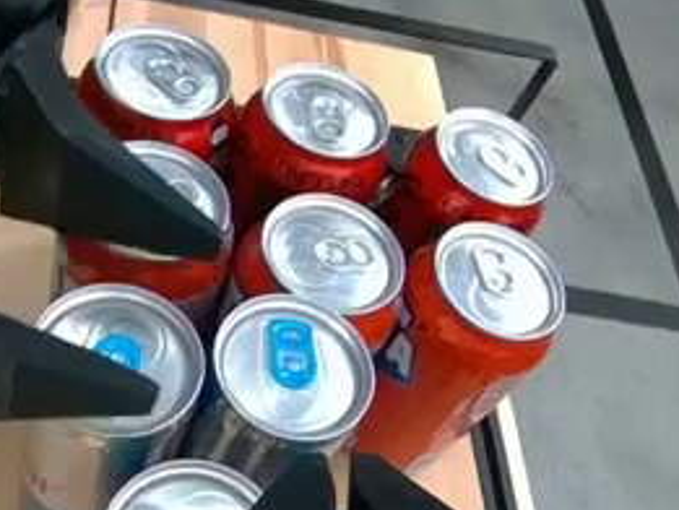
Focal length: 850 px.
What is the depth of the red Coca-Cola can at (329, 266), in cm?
30.7
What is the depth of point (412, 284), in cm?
32.1
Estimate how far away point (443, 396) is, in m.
0.336
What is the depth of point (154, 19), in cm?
59.8
